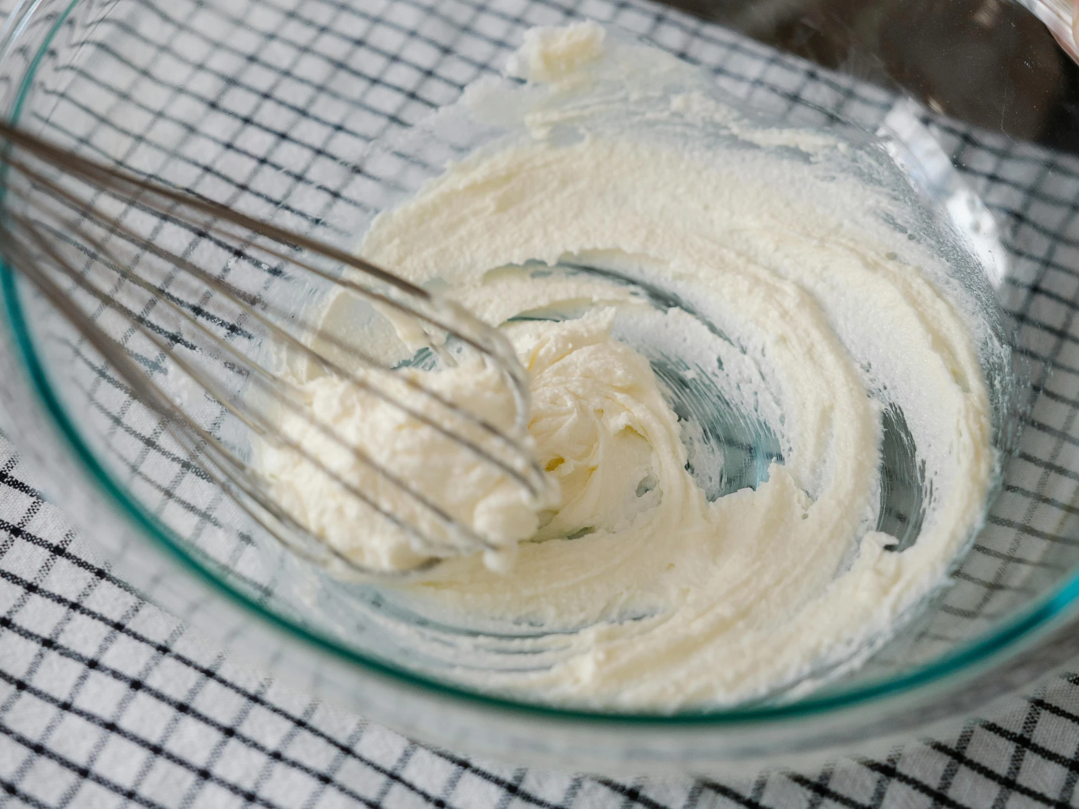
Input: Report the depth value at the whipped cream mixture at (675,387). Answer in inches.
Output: Somewhere near 13 inches.
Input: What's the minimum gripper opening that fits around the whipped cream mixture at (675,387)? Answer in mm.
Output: Looks like 157 millimetres.
